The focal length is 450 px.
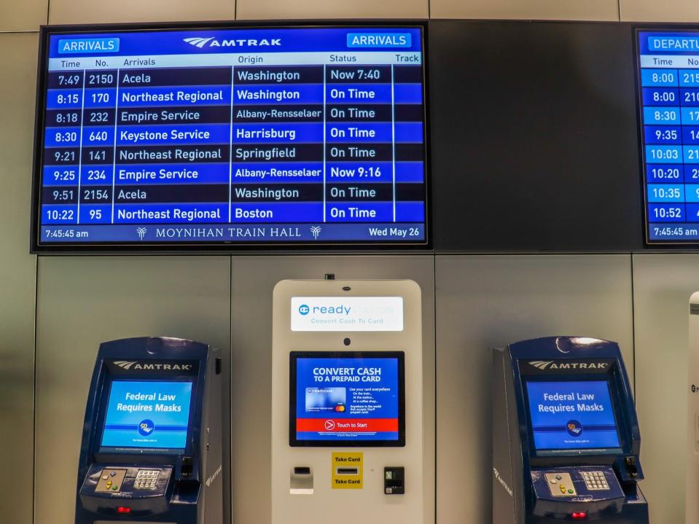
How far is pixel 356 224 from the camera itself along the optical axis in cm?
241

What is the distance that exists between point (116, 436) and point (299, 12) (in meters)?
2.50

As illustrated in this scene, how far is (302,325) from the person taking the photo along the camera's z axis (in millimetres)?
2051

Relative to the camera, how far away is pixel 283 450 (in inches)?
78.4

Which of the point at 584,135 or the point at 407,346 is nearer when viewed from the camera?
the point at 407,346

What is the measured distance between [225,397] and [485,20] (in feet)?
8.41

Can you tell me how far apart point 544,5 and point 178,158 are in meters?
2.31

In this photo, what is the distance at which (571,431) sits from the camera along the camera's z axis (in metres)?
2.07

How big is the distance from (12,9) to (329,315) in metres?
2.77

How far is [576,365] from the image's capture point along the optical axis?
2.13 m

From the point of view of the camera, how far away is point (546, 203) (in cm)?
243

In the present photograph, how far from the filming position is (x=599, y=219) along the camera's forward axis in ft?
7.98

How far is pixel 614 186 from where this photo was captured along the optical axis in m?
2.46

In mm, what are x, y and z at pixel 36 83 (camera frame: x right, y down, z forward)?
(-1900, -1082, 2750)

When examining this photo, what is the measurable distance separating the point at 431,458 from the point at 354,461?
0.76m

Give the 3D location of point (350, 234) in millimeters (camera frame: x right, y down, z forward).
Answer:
(8, -147, 2408)

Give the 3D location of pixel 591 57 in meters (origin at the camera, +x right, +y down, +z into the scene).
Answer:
(1.33, -1.12, 2.49)

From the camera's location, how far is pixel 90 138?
2500 mm

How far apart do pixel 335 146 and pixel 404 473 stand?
5.40 feet

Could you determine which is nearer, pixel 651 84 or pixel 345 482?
pixel 345 482

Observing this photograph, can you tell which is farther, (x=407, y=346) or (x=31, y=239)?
(x=31, y=239)
